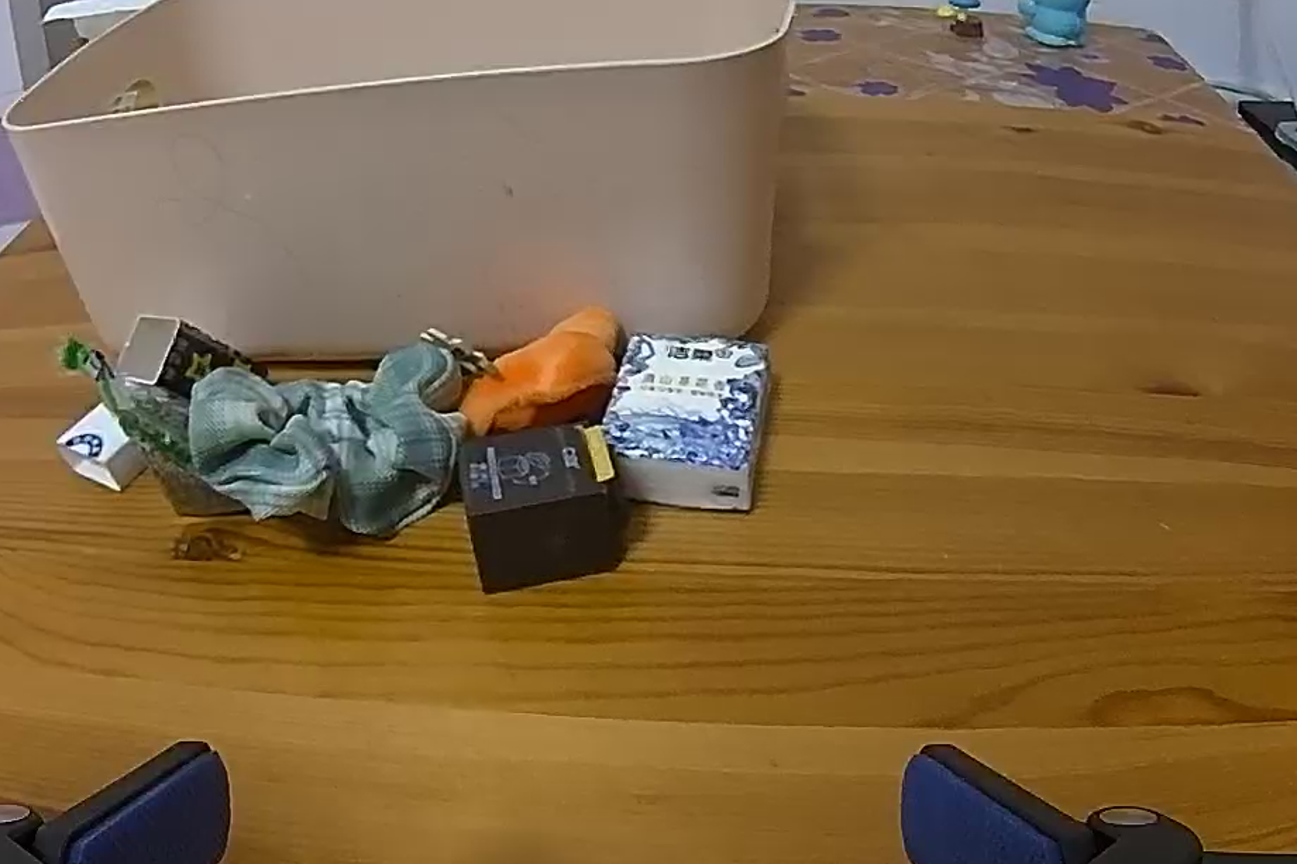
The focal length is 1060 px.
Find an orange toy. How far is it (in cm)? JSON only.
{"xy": [558, 377], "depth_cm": 32.0}
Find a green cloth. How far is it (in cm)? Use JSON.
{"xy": [355, 453], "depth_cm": 30.1}
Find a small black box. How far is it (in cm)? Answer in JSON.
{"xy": [543, 503], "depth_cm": 27.8}
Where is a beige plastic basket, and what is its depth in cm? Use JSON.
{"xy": [481, 141], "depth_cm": 29.9}
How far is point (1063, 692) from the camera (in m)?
0.251
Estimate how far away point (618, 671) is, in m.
0.272
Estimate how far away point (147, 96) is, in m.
0.435
